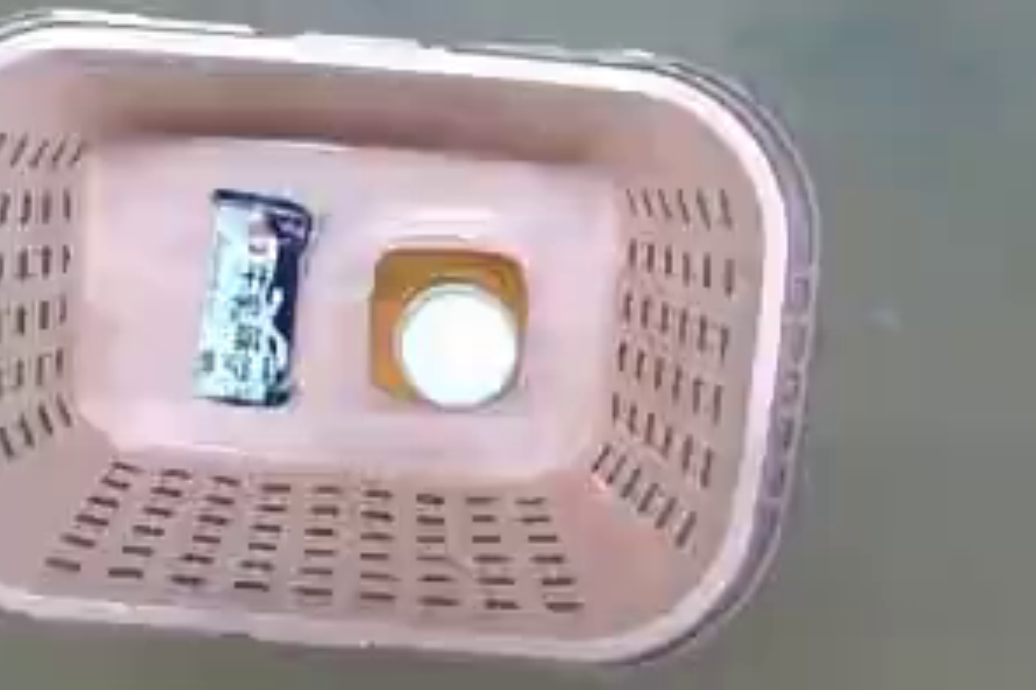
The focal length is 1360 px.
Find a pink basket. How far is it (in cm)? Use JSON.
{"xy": [334, 569], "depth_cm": 50.2}
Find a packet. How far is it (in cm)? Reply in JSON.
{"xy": [246, 295], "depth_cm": 57.6}
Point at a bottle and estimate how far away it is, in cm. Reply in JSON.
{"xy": [453, 345], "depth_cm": 43.6}
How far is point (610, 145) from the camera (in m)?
0.535
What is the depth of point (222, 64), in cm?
43.6
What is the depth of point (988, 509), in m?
0.603
